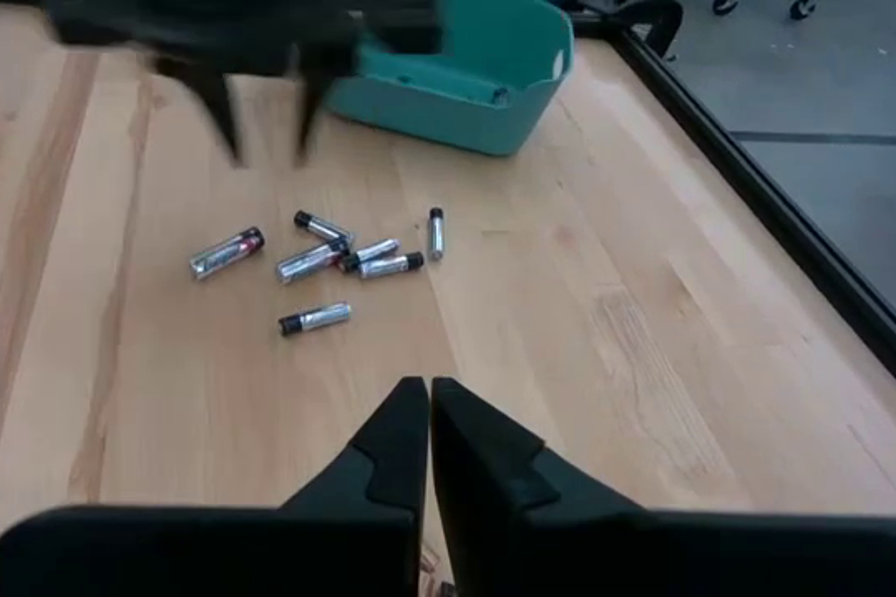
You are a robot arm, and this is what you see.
Operator: Which is closer to the gripper's fingertips, the teal tray at <462, 106> or the silvery battery at <299, 266>?
Robot: silvery battery
Operator: In the photo, do the fingertips sit to the right or to the left of the silver battery at <377, 267>?
Robot: right
Operator: Does the gripper undershoot the silver battery at <377, 267> with its fingertips when it advances 10 cm in its pointing direction?
Robot: yes
Operator: On screen, must the silver battery at <377, 267> move down or up to reach the teal tray at <462, 106>?
Robot: up
